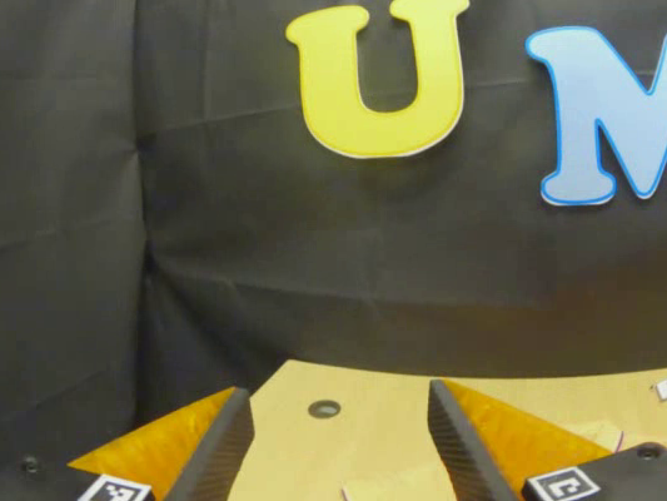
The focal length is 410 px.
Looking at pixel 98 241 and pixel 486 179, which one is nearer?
pixel 486 179

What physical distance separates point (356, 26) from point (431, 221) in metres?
0.421

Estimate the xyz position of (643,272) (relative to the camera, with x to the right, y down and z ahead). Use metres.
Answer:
(0.522, 0.060, 0.528)

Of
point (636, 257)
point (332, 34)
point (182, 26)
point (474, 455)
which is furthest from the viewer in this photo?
point (182, 26)

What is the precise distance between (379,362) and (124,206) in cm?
76.1

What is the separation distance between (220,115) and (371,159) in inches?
14.22

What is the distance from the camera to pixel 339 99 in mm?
675

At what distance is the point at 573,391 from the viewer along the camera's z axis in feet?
2.017

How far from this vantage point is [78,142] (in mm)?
799

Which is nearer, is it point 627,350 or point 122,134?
point 627,350

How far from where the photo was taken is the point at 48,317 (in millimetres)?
754

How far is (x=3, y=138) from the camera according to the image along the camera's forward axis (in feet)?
2.044

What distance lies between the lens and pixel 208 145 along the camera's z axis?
0.824 metres

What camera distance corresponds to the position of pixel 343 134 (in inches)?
27.27

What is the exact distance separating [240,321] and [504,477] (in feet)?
2.910

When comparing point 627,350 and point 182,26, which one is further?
point 182,26

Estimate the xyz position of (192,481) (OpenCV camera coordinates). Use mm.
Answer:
(-38, 72, 87)

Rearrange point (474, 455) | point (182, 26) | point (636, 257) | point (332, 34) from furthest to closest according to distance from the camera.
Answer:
1. point (182, 26)
2. point (332, 34)
3. point (636, 257)
4. point (474, 455)

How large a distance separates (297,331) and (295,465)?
36.3 cm

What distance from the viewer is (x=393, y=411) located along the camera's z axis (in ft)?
2.201

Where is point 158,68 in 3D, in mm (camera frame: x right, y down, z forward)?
(-448, -509, 842)

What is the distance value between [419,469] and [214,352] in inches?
26.05

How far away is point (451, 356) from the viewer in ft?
2.410
